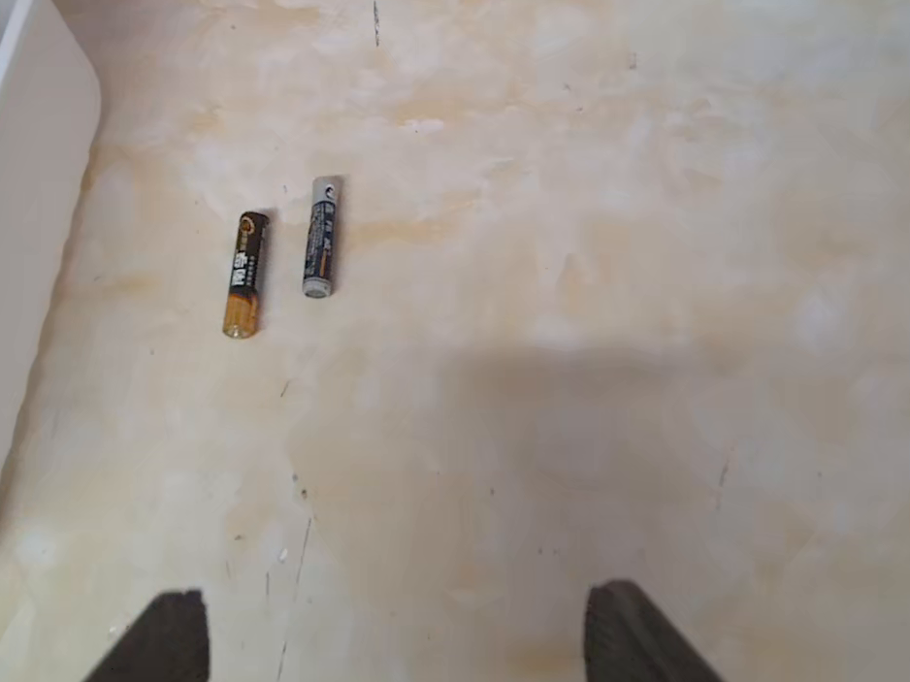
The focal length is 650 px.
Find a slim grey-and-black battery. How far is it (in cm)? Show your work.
Location: (319, 249)
Opposite edges: (316, 296), (327, 177)
Apparent span = sqrt((327 - 316)^2 + (296 - 177)^2) = 120 px
Physical span ≈ 4.4 cm
Depth = focal length * physical span / apparent span = 650 * 4.4 / 120 = 23.8 cm
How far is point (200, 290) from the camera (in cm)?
24.0
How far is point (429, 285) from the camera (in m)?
0.226
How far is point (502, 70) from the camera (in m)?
0.263
